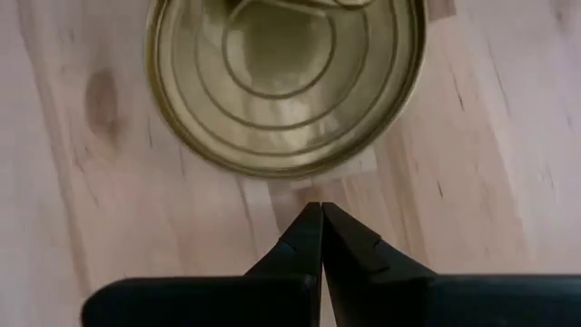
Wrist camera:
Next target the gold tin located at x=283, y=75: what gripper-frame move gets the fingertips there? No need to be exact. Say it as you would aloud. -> Two centimetres left, then five centimetres up, then two centimetres forward
